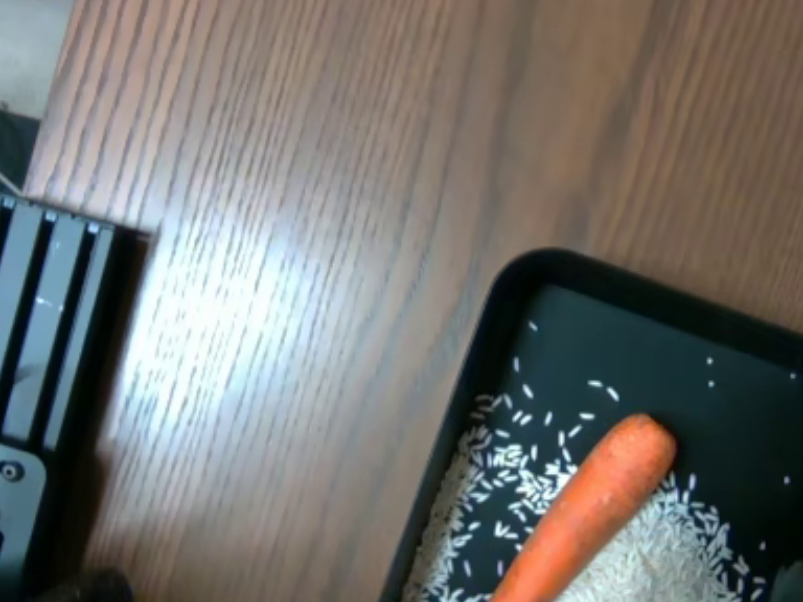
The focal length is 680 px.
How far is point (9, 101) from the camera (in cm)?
106.4
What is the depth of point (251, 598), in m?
0.315
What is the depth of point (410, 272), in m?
0.304
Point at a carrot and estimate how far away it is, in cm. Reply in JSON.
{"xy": [613, 483], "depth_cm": 27.7}
